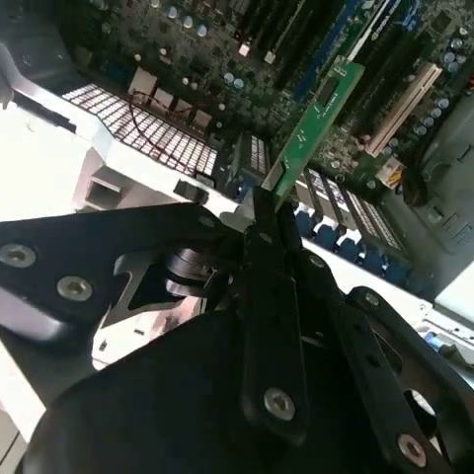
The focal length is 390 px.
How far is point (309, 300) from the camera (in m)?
0.11
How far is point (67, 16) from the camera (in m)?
0.31
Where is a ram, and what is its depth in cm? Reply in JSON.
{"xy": [313, 120], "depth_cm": 15.6}
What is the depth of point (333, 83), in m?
0.15
